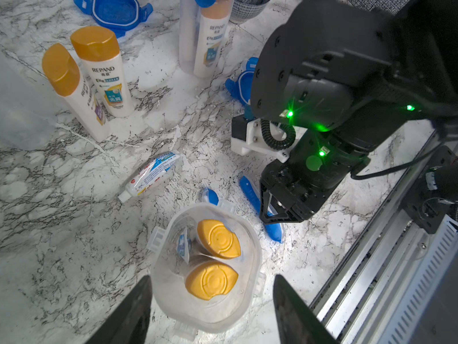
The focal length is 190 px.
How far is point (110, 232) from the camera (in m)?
0.245
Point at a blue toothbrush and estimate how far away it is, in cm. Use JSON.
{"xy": [274, 230], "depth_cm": 27.5}
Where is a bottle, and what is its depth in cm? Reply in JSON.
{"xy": [94, 42], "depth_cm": 18.6}
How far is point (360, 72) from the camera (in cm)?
10.9
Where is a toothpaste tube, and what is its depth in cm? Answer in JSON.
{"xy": [155, 168], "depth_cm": 26.7}
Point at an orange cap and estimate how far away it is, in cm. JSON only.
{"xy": [60, 68], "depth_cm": 17.1}
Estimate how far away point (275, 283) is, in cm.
9.1
